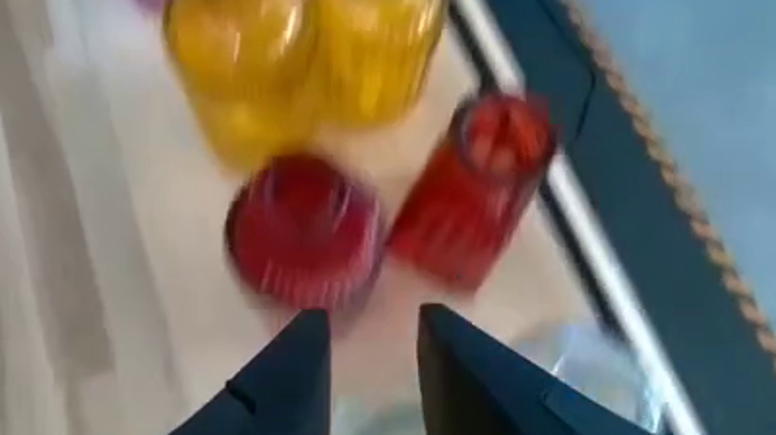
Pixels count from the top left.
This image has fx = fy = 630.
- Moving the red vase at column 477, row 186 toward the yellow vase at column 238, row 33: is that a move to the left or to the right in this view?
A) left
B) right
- A)
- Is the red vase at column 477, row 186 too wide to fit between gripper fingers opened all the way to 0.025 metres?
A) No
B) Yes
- B)
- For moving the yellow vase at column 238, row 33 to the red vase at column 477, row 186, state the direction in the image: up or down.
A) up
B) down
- B)
